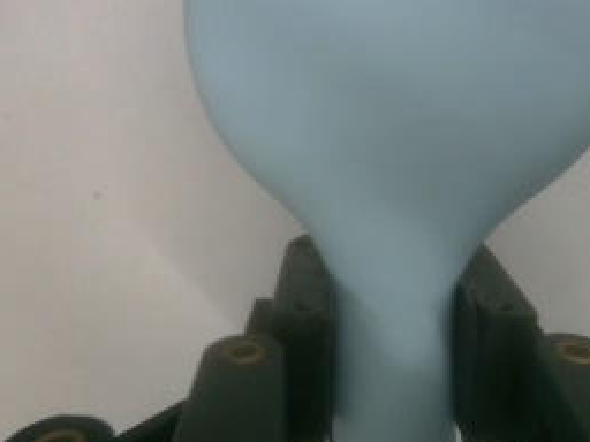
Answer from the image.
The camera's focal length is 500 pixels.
Find out if the surface at (x=335, y=42) is farther than 10 centimetres from the camera
Return JSON. -> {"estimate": false}
What's the as-the-crow-flies distance from the surface at (x=233, y=222) to the surface at (x=26, y=31) (centimetres)? Return JSON. -> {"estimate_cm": 12}
I'd like the distance from the camera to the surface at (x=26, y=31). Use centimetres. Return JSON. -> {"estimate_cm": 21}
Give the 3D distance separating the surface at (x=167, y=58) and the surface at (x=568, y=314). Use centimetres. Return JSON. -> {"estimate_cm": 17}
Give the depth of the surface at (x=167, y=58) relative to the camera. Use centimetres. Return JSON. -> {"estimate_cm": 20}
Work out whether the surface at (x=233, y=222) or the surface at (x=487, y=100) is the more distant one. Return JSON. -> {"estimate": "surface at (x=233, y=222)"}
